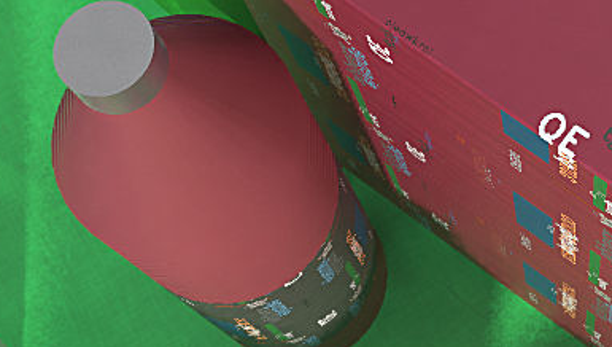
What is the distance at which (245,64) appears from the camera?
45.9cm

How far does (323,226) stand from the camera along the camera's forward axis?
0.531 meters

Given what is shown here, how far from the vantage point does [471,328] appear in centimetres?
67.6

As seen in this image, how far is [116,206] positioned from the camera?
0.455 meters

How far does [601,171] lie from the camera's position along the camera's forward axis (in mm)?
387
